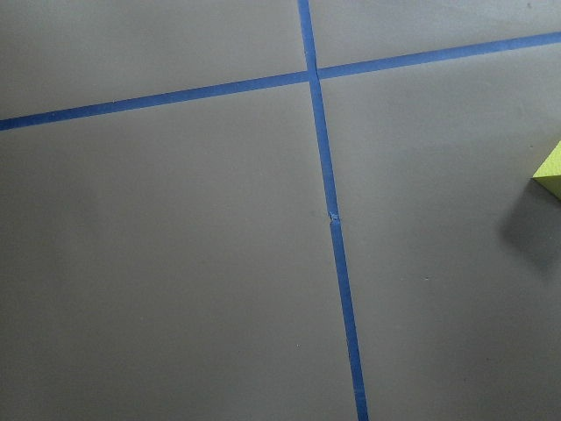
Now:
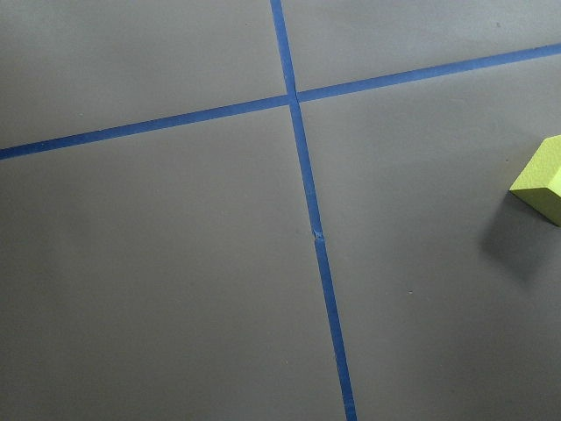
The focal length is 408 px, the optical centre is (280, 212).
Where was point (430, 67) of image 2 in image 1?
[457, 47]
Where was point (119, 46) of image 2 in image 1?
[134, 15]
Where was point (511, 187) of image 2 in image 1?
[535, 174]
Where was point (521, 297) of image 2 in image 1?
[540, 287]
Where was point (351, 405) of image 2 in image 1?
[361, 391]
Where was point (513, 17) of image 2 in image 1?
out of view
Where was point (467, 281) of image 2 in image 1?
[485, 270]
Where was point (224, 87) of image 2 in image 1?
[242, 61]
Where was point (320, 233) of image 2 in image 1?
[336, 216]
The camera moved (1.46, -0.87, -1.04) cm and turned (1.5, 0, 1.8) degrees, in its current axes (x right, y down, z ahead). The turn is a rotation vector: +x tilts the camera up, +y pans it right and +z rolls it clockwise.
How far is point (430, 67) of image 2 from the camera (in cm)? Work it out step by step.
Match in image 1: (457, 47)
Lens distortion: small
Corrected for the turn = (457, 47) rotated by (-1.5, 0, -1.8) degrees = (450, 54)
Shift in x = 450 − 430 = 20 px
Pixels from centre = 450 − 280 = 170 px
Depth = (focal length × move right − pixels from centre × move ahead) / shift = (408 × 1.46 − 170 × (-1.04)) / 20 = (595.68 − (-176.8)) / 20 = 772.48 / 20 = 38.6 cm
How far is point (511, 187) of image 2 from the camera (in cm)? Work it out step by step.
Match in image 1: (535, 174)
Lens distortion: small
Corrected for the turn = (535, 174) rotated by (-1.5, 0, -1.8) degrees = (533, 177)
Shift in x = 533 − 511 = 22 px
Pixels from centre = 533 − 280 = 253 px
Depth = (focal length × move right − pixels from centre × move ahead) / shift = (408 × 1.46 − 253 × (-1.04)) / 22 = (595.68 − (-263.12)) / 22 = 858.8 / 22 = 39.0 cm
